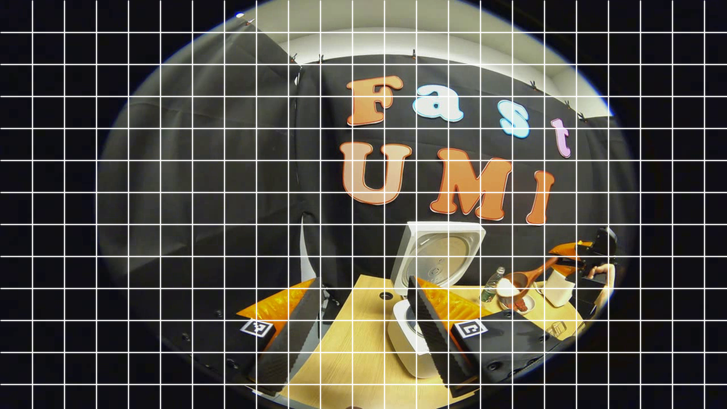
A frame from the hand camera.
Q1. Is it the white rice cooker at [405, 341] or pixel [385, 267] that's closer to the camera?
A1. white rice cooker at [405, 341]

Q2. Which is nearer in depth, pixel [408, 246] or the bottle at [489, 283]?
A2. pixel [408, 246]

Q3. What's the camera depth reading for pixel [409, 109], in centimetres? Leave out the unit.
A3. 69.6

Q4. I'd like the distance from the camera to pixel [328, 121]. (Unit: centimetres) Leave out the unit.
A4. 84.0

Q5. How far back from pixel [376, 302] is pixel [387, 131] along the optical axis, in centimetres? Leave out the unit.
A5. 12.6

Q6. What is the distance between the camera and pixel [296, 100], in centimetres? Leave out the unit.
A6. 81.4

